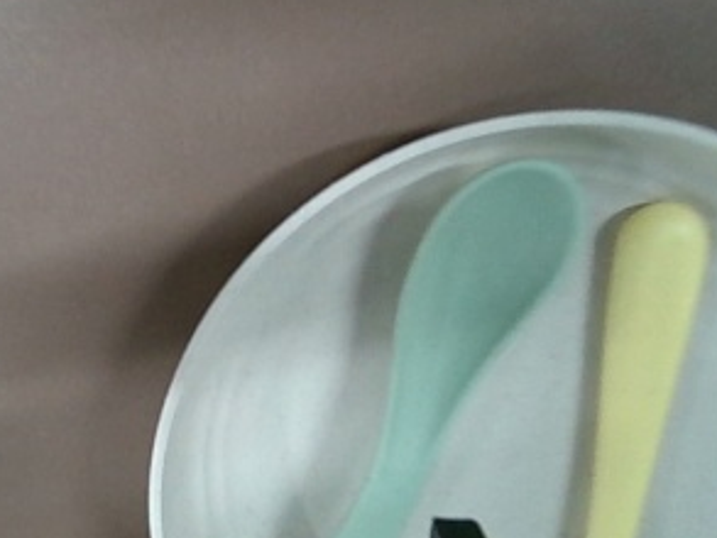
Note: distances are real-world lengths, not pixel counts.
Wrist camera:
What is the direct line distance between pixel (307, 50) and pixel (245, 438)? 10.6 cm.
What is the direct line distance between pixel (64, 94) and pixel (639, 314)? 15.9 cm.
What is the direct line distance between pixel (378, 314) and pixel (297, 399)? 3.2 cm.
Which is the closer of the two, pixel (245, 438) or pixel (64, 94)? Pixel (64, 94).
